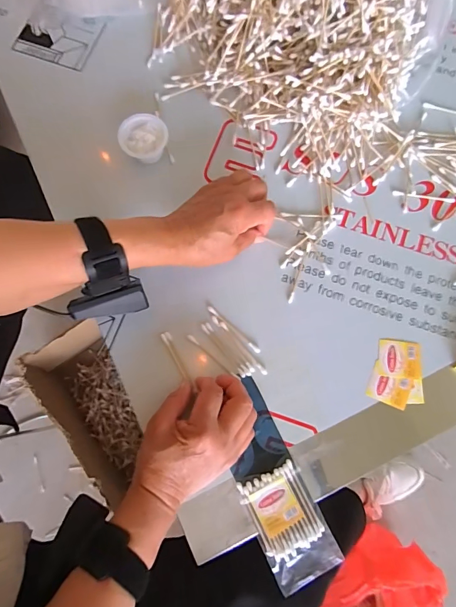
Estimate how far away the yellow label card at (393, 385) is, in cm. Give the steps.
Edge pixels: (370, 378), (410, 395)
Actual size ≈ 4.6 cm
Size in the image = √((410 - 370)² + (395 - 378)²) = 43 px
Focal length ≈ 380 px
Distance from the camera = focal length · actual size / size in the image = 380 · 4.6 / 43 = 40.7 cm
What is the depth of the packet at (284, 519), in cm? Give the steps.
Edge pixels: (260, 474), (314, 580)
Actual size ≈ 11.6 cm
Size in the image = √((314 - 260)² + (580 - 474)²) = 119 px
Distance from the camera = focal length · actual size / size in the image = 380 · 11.6 / 119 = 37.0 cm
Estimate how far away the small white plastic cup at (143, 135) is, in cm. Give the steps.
Edge pixels: (117, 137), (168, 137)
Actual size ≈ 6.1 cm
Size in the image = 168 - 117 = 51 px
Distance from the camera = focal length · actual size / size in the image = 380 · 6.1 / 51 = 45.5 cm
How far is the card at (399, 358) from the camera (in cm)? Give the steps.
Edge pixels: (377, 358), (421, 358)
Actual size ≈ 4.7 cm
Size in the image = 421 - 377 = 44 px
Distance from the camera = focal length · actual size / size in the image = 380 · 4.7 / 44 = 40.6 cm
